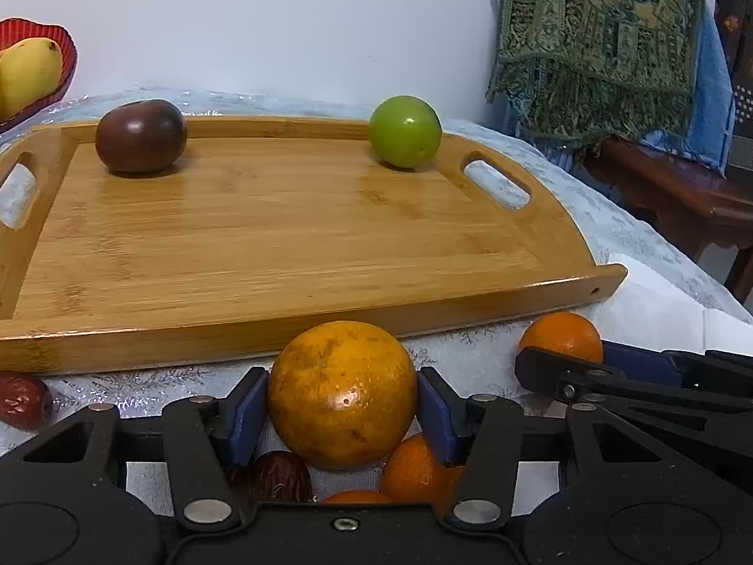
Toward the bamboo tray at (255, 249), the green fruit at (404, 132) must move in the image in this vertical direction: down.
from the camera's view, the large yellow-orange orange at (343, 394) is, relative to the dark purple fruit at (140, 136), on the right.
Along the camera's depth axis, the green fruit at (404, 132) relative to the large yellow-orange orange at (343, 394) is farther.
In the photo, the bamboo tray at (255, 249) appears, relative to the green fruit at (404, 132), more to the left.
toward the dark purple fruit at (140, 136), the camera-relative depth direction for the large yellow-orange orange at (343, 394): farther
